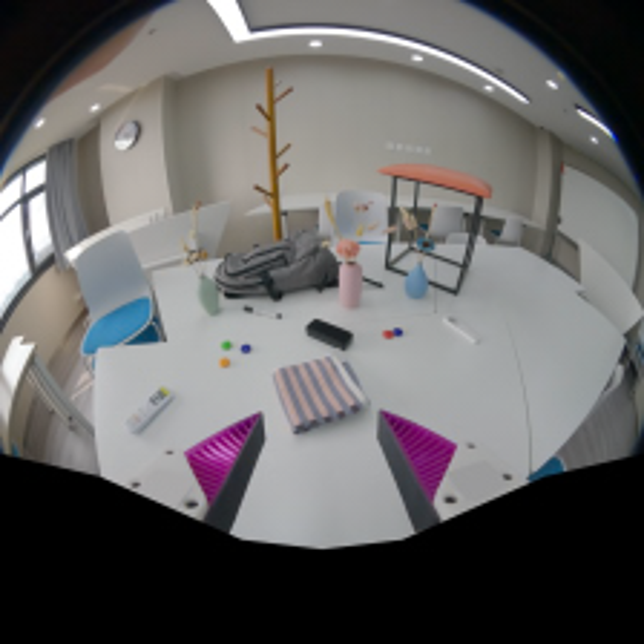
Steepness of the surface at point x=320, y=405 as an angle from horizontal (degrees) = 4
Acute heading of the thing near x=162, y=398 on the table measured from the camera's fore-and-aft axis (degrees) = 27
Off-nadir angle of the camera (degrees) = 52
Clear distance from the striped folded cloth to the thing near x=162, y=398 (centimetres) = 27
